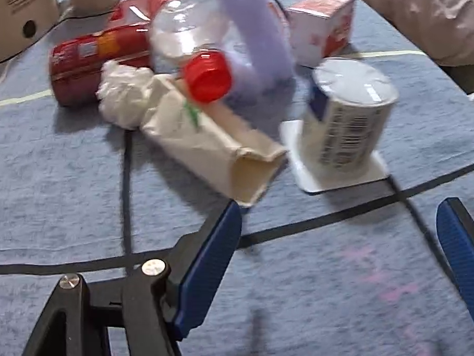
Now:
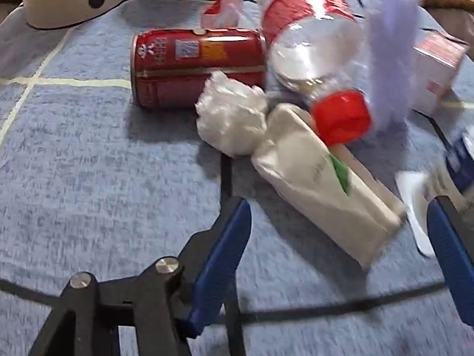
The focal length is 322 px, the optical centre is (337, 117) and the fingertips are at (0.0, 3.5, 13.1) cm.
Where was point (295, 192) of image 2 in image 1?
[169, 145]
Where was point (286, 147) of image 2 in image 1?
[160, 109]
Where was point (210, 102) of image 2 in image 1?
[106, 87]
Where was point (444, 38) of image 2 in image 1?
out of view
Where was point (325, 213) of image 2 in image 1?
[190, 156]
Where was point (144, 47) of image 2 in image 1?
[57, 55]
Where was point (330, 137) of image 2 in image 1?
[195, 94]
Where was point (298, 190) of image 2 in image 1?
[168, 142]
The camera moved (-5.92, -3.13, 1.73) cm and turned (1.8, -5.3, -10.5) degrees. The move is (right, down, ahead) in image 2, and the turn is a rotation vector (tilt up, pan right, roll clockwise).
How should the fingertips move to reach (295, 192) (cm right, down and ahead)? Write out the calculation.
Same point in image 1: (169, 145)
Lens distortion: too large to triangulate
Depth ≈ 14.7 cm
Right of the camera ≈ -2.0 cm
Down from the camera ≈ 3.6 cm
From the fingertips = (right, down, depth) − fingertips = (-2.0, 3.6, 14.7) − (0.0, 3.5, 13.1) = (-2.0, 0.1, 1.6) cm
Between the fingers? no
